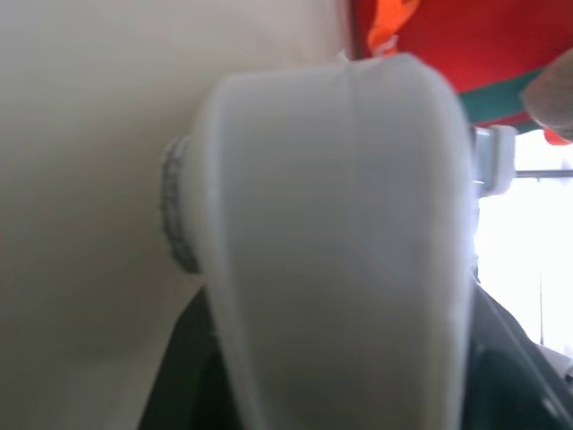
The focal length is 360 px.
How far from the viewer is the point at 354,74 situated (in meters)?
0.06

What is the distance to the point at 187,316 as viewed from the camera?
6.9 cm

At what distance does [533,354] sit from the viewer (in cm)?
6.4
